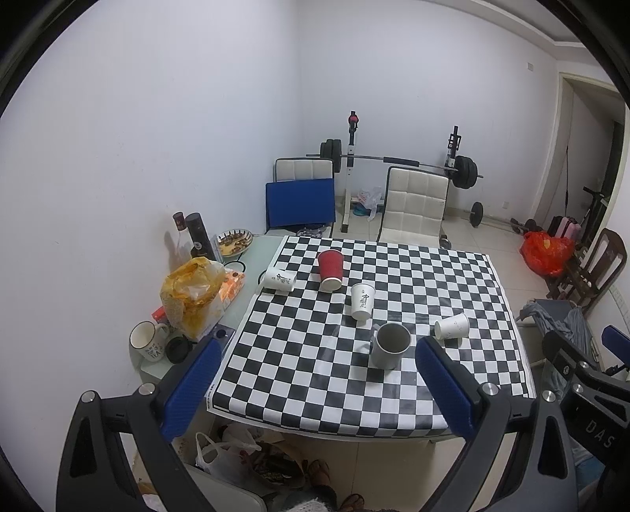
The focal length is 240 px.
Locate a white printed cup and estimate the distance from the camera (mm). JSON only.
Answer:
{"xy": [362, 301], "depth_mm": 669}

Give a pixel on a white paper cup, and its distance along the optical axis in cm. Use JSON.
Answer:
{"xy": [452, 326], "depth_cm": 58.5}

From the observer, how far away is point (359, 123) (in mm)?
2099

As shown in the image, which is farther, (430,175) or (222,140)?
(430,175)

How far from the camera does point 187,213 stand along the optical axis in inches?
30.97

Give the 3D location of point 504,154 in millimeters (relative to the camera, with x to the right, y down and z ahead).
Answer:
(2158, -1294, 1920)

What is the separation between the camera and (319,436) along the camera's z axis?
0.485 m

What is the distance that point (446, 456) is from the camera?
83.2 centimetres

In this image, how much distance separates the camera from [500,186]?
2.188m

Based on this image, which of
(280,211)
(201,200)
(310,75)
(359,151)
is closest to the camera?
(201,200)

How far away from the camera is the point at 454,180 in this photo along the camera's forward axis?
6.549 ft

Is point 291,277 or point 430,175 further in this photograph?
point 430,175

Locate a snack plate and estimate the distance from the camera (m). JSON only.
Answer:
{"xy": [234, 241], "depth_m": 0.980}

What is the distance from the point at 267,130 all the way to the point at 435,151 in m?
1.798

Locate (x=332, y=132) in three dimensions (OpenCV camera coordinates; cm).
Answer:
(16.1, -138.2, 220.0)

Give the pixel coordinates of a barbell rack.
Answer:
[394,162]

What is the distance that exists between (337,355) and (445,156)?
248.2 centimetres

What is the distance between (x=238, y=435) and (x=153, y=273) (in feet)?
2.491

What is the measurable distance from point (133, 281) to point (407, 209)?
1.522 meters

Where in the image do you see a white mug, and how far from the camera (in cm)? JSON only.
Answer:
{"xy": [147, 340], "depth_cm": 56.3}

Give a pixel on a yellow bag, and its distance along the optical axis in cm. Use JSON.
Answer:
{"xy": [191, 295], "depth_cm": 48.8}

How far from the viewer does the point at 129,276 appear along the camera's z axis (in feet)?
1.770

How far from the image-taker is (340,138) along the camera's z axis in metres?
2.231
